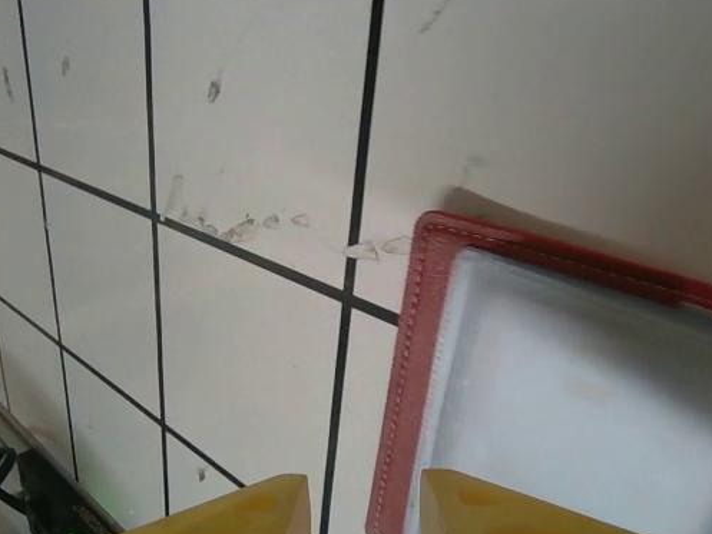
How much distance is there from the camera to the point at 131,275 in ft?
0.80

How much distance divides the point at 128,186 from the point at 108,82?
41 mm

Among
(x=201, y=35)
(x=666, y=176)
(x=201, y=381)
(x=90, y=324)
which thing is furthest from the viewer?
(x=90, y=324)

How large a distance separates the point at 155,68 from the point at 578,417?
177mm

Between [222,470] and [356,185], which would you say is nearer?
[356,185]

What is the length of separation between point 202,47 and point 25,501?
0.36m

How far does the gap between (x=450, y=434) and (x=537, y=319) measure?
41mm

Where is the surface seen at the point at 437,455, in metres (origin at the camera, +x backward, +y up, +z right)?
(-0.148, -0.050, 0.022)

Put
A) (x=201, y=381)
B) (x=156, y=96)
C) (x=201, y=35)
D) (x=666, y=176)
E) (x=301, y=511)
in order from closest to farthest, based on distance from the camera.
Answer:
(x=301, y=511), (x=666, y=176), (x=201, y=35), (x=156, y=96), (x=201, y=381)

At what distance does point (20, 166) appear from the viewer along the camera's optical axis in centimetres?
29.3

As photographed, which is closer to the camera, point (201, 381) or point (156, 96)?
point (156, 96)

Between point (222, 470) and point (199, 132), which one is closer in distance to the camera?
point (199, 132)

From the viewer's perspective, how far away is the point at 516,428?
129mm

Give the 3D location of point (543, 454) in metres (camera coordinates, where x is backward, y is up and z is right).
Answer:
(-0.126, -0.042, 0.043)

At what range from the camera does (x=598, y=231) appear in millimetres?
118

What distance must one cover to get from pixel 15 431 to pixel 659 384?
1.462ft

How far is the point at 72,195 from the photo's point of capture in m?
0.26

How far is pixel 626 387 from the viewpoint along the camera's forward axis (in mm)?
111

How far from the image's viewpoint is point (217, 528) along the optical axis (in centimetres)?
7.0

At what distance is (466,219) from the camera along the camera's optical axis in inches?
5.21

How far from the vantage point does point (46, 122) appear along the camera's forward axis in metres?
0.26

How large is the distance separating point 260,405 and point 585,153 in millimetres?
143

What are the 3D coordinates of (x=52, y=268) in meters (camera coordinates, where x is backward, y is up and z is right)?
(-0.298, -0.001, -0.161)
